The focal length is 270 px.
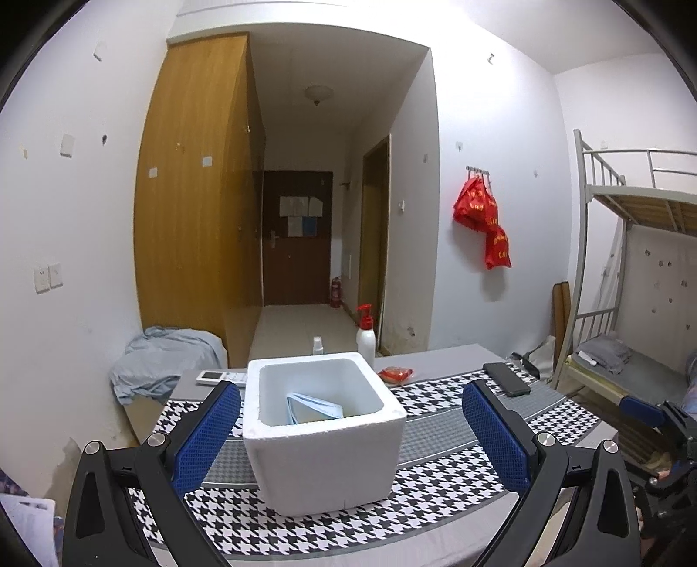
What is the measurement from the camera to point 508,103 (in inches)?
55.05

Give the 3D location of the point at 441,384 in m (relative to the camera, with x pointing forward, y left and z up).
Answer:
(0.622, -0.227, -0.200)

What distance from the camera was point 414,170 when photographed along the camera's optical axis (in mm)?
1739

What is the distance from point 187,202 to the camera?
1235mm

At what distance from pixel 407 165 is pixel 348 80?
1.086 meters

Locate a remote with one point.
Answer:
(220, 376)

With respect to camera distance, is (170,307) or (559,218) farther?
(559,218)

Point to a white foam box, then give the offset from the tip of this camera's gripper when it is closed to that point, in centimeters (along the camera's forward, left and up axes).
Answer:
[323, 440], offset (11.3, 2.7, -10.2)

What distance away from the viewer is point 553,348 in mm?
1869

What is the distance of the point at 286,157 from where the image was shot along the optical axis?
11.547ft

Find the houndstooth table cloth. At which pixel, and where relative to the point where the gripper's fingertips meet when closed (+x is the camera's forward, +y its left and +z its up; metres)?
(435, 462), offset (0.243, -0.142, -0.228)

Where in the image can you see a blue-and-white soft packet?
[314,408]

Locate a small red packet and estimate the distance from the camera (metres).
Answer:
[395, 374], 0.630 metres

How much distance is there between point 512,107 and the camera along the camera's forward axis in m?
1.416

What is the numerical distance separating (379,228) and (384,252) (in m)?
0.583

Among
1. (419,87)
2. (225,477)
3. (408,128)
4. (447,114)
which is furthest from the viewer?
(408,128)

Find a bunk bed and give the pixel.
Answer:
(653, 375)

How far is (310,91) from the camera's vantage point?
1.997 meters

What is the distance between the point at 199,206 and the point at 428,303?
152.2 centimetres

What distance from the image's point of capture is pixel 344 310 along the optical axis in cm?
389.2

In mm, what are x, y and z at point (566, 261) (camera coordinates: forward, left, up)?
(1911, -2038, 405)

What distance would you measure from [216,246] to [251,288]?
1.392m

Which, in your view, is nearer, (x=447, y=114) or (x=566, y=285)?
(x=447, y=114)
